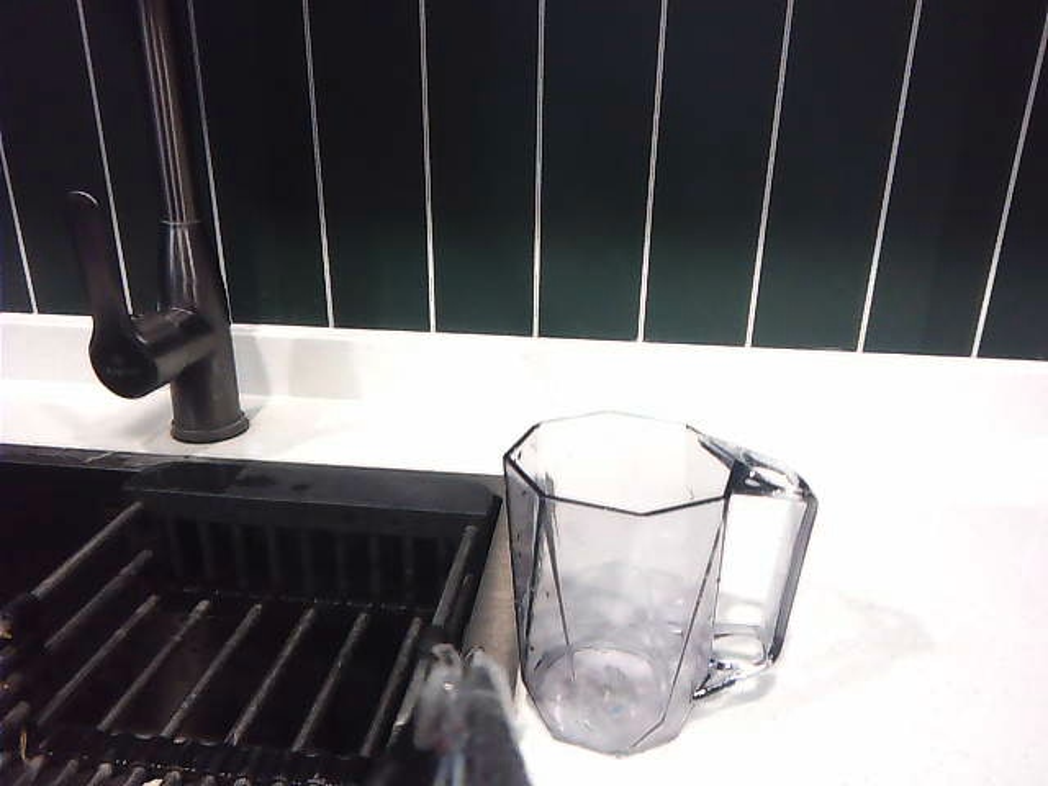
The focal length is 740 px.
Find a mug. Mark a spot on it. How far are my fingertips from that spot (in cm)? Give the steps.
Where the fingertips would meet: pixel (464, 680), depth: about 9.6 cm
Mug: pixel (660, 536), depth: about 22.5 cm
Forward = object depth - fingertip depth = 22.5 - 9.6 = 12.9 cm
Right of the fingertips: about 4.7 cm
Down from the fingertips: about 0.7 cm
Total distance = sqrt(forward^2 + right^2 + down^2) = sqrt(12.9^2 + 4.7^2 + 0.7^2) = 13.7 cm
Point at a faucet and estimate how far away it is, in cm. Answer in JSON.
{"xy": [180, 344], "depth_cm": 44.8}
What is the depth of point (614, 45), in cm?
47.6
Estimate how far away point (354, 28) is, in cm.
48.8
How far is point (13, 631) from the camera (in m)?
0.33
